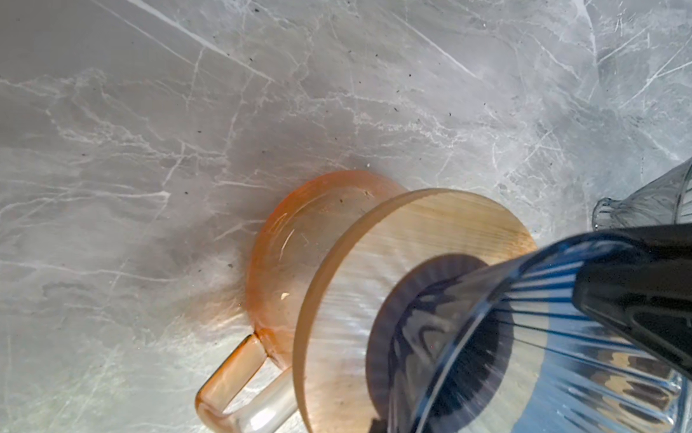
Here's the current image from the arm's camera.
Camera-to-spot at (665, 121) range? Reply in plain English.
33 cm.
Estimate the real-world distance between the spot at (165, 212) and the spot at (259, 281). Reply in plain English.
That's roughly 5 cm.
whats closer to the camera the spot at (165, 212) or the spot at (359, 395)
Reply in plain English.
The spot at (359, 395), I think.
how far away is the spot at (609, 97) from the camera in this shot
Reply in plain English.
The camera is 30 cm from the spot at (609, 97).
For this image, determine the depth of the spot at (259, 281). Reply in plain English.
The spot at (259, 281) sits about 22 cm away.
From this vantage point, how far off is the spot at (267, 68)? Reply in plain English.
The depth is 21 cm.
